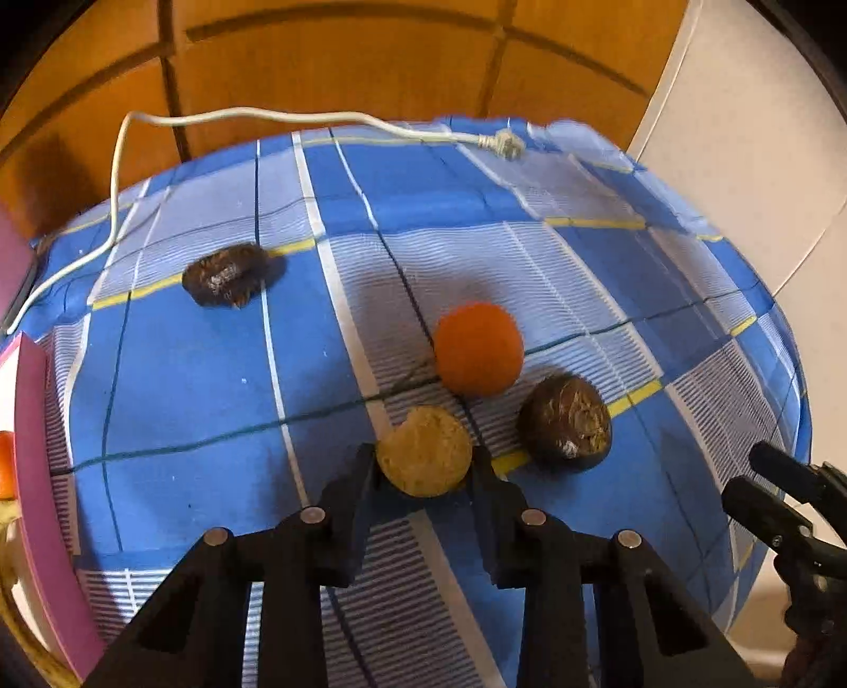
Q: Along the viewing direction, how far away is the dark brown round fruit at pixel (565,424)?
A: About 121 mm.
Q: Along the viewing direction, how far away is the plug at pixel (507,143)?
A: About 282 mm.
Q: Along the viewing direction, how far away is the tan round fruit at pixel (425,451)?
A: About 106 mm.
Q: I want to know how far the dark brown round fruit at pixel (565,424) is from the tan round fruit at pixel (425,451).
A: Around 59 mm, point to point.
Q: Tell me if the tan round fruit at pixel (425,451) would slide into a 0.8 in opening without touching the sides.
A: No.
